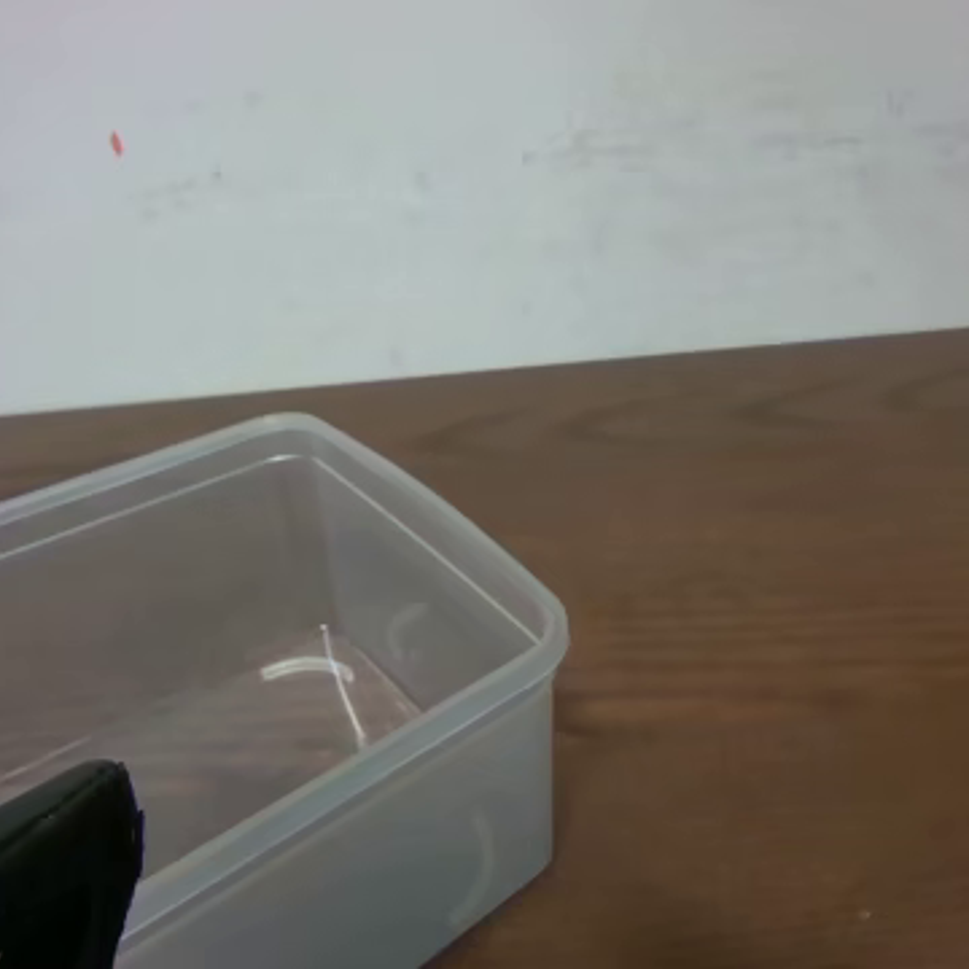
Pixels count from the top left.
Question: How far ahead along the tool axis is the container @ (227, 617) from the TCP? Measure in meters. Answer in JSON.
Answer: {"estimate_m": 0.223}

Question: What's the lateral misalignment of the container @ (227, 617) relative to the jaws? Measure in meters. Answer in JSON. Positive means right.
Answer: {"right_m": -0.157}

